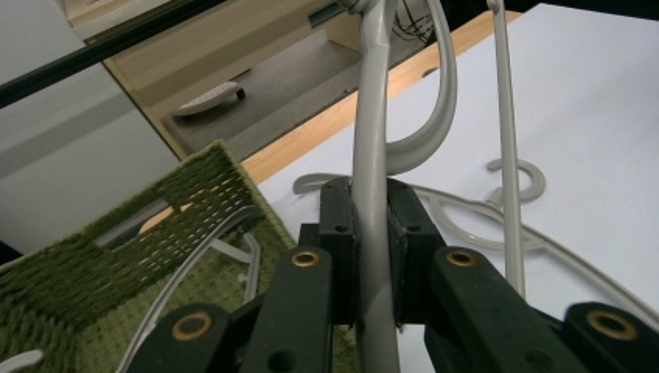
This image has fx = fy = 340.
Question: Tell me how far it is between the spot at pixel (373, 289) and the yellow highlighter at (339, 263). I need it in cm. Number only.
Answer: can't see any yellow highlighter

Question: What distance is the basket at (94, 272) from the camera at (cm)? Number only.
Answer: 35.5

